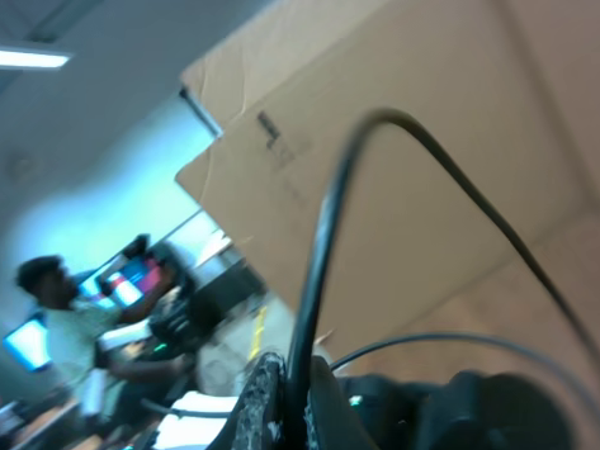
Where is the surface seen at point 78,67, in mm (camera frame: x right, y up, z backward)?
(-1852, 1314, -3419)

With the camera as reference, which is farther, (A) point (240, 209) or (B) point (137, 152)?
(B) point (137, 152)

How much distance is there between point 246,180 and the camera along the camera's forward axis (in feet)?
3.165

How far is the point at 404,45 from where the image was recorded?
2.876 ft

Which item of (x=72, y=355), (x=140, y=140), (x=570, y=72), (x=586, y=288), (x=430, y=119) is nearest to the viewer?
(x=570, y=72)

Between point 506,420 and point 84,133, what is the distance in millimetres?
3975

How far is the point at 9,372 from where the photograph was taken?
4.005m

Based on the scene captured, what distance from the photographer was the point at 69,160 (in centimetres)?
360.9

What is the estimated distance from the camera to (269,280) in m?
1.040

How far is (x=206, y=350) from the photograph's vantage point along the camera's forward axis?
404.8 centimetres

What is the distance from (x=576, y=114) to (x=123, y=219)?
11.922ft

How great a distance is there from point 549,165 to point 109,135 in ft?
11.445

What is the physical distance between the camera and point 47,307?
86.79 inches

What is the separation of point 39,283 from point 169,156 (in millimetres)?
1683

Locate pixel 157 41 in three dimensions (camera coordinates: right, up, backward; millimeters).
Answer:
(-1161, 1506, -3352)

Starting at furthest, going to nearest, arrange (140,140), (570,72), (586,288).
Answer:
1. (140,140)
2. (586,288)
3. (570,72)

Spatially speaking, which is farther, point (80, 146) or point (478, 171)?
point (80, 146)

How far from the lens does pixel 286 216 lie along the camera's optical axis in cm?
99.2

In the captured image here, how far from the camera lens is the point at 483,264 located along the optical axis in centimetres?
103.7

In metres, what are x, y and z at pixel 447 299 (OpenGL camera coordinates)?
(0.378, -0.192, -1.052)

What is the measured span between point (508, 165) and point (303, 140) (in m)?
0.483

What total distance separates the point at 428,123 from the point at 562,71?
0.269m
